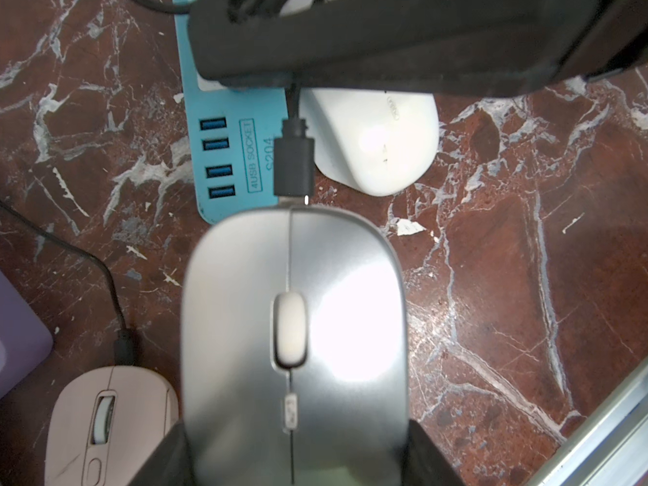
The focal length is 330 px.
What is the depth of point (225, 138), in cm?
16.0
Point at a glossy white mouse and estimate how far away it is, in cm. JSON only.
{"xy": [114, 415], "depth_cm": 15.5}
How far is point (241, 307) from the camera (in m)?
0.077
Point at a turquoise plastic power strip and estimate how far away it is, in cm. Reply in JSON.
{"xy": [234, 118], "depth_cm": 16.0}
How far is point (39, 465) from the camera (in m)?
0.178
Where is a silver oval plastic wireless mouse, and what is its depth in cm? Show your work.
Location: (296, 332)
Endpoints: (182, 378), (407, 375)
Apparent span = √((407 - 182)² + (378 - 375)²) = 225 px
Actual span ≈ 5.4 cm
Depth = focal length · actual span / apparent span = 330 · 5.4 / 225 = 7.9 cm
